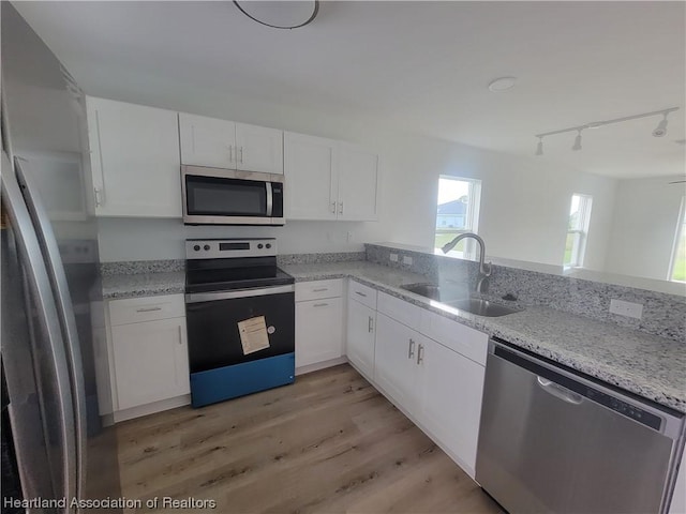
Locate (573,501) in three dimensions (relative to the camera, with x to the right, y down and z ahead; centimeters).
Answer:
(87, 93, 108)

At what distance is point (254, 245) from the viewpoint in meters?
2.49

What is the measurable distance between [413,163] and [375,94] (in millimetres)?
1314

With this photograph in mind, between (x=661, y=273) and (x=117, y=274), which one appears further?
(x=661, y=273)

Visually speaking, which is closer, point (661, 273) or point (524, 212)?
point (524, 212)

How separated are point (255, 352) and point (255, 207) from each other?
3.66ft

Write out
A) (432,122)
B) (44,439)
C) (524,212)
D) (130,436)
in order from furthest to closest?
(524,212) → (432,122) → (130,436) → (44,439)

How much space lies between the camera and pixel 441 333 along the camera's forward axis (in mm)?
1604

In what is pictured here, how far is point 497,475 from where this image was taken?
135 cm

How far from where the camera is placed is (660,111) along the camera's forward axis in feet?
8.17

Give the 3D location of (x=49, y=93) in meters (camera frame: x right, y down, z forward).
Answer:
(-0.74, -0.41, 0.72)

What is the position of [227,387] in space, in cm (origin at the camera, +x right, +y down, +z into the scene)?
(-83, 94, 206)

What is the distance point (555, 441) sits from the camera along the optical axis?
1.12 meters

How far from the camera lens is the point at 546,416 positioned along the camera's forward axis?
1148 millimetres

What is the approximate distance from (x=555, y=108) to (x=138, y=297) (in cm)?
364

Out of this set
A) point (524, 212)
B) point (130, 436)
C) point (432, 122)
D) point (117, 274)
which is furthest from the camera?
point (524, 212)

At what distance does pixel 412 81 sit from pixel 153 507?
2979 mm

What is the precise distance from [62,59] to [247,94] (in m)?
1.18

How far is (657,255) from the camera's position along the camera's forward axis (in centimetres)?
575

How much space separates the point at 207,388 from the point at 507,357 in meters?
1.90

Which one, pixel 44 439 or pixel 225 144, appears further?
pixel 225 144

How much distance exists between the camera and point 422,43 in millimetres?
1641

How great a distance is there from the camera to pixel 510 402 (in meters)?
1.26
